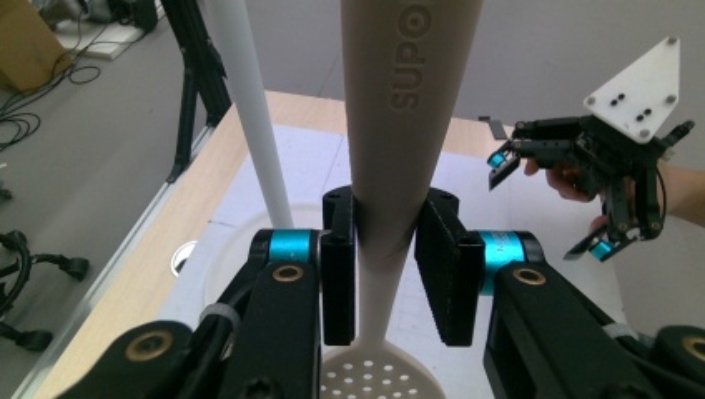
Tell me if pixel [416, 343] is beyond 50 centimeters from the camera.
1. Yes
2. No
2. No
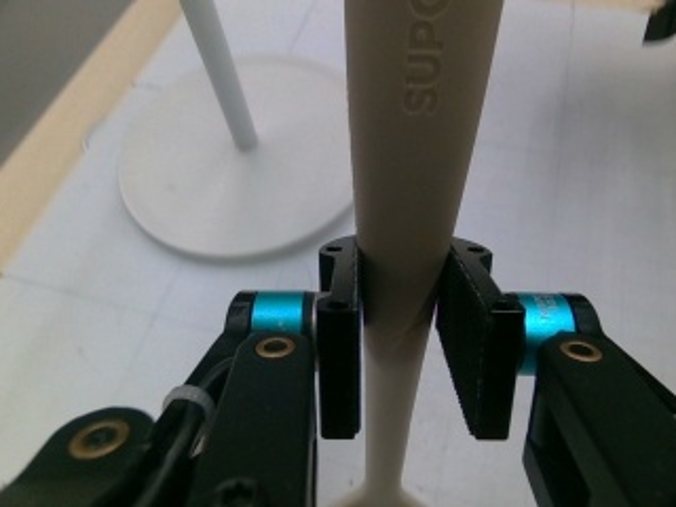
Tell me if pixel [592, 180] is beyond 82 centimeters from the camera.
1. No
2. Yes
1. No
